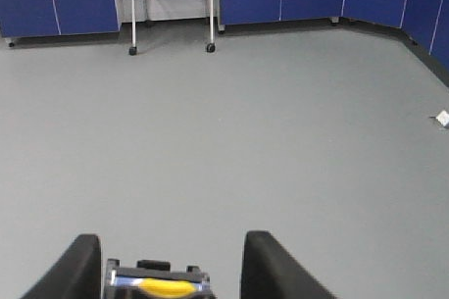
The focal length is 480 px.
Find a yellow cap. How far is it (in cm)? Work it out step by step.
Location: (163, 288)
Opposite edges: (140, 287), (195, 290)
Span in the image = sqrt((195 - 140)^2 + (290 - 287)^2) = 55 px
Real span ≈ 1.4 cm
Depth = focal length * real span / span in the image = 480 * 1.4 / 55 = 12.2 cm
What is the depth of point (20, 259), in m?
1.58
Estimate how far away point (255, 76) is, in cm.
262.6
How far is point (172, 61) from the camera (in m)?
2.88
